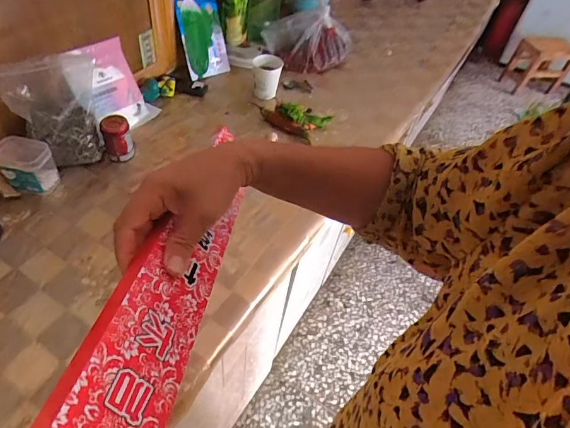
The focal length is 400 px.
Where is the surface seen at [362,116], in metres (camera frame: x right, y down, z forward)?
(0.190, -0.242, 1.024)

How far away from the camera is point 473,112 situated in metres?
2.654

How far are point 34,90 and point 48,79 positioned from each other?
0.032 metres

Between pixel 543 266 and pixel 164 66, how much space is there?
891mm

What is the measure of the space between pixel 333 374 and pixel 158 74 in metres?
1.027

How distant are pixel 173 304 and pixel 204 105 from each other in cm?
70.5

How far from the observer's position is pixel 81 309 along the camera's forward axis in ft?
1.876

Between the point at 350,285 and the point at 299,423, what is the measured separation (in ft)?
1.767

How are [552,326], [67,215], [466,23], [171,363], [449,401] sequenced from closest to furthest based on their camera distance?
[552,326]
[449,401]
[171,363]
[67,215]
[466,23]

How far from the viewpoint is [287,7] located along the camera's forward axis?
4.987ft

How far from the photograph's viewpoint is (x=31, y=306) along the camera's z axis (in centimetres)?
56.1

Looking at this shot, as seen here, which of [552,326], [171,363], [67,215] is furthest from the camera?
[67,215]

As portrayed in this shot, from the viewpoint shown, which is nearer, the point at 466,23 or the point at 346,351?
the point at 346,351

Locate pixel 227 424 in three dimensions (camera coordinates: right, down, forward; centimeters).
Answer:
(-17.2, 62.1, 118.2)

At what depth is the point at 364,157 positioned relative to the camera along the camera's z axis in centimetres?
39.0

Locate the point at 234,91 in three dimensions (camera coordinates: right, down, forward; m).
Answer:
(-0.130, -0.313, 1.030)

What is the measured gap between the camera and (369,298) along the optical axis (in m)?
1.524

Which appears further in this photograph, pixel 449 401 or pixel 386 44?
pixel 386 44

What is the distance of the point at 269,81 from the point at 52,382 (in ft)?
2.440

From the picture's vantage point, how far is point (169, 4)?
31.67 inches

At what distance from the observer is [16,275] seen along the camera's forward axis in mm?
590

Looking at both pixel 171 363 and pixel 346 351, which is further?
pixel 346 351

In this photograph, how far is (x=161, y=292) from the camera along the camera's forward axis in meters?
0.290
